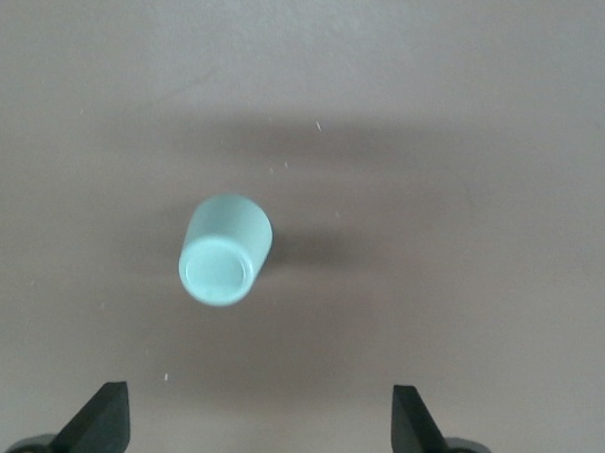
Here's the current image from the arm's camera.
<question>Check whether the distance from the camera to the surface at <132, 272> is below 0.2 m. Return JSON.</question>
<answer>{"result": false}</answer>
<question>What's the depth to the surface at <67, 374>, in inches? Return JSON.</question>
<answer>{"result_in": 18.0}</answer>
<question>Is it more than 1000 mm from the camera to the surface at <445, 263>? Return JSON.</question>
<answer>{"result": false}</answer>
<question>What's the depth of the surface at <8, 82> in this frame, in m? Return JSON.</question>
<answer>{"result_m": 0.359}</answer>
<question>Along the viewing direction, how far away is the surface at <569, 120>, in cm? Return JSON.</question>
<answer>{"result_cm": 37.7}</answer>
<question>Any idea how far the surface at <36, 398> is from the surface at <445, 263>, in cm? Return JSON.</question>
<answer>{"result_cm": 44.8}</answer>
